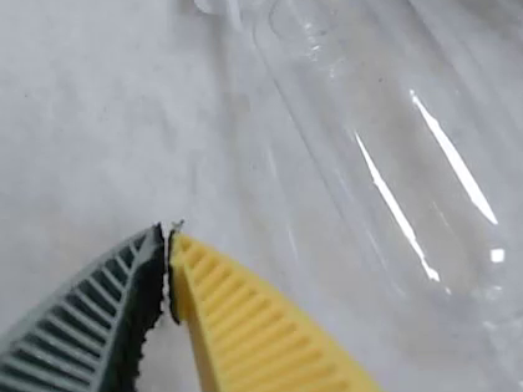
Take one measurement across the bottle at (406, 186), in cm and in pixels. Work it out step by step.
Physical size ≈ 5.1 cm
Endpoints: (345, 218), (516, 130)
Apparent size = √((516 - 345)² + (218 - 130)²) = 192 px
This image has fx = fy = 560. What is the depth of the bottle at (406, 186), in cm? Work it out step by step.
Distance = focal length · physical size / apparent size = 560 · 5.1 / 192 = 14.9 cm
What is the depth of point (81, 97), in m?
0.203
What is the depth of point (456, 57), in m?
0.164
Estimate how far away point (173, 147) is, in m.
0.184
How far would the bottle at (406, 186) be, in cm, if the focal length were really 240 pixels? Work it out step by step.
Distance = focal length · physical size / apparent size = 240 · 5.1 / 192 = 6.4 cm
